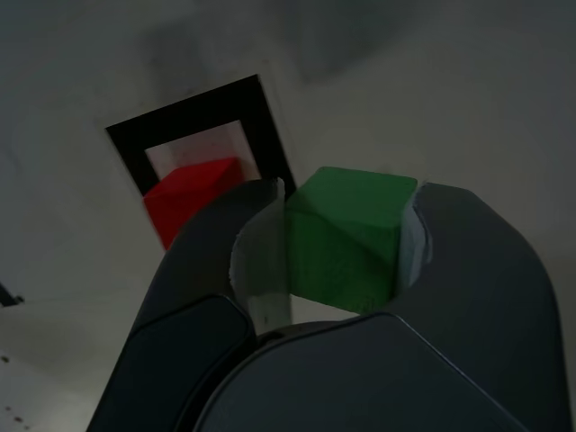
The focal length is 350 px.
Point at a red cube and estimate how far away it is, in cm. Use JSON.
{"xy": [191, 186], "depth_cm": 17.0}
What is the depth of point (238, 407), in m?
0.051
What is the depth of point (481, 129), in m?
0.167
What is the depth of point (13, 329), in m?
0.318
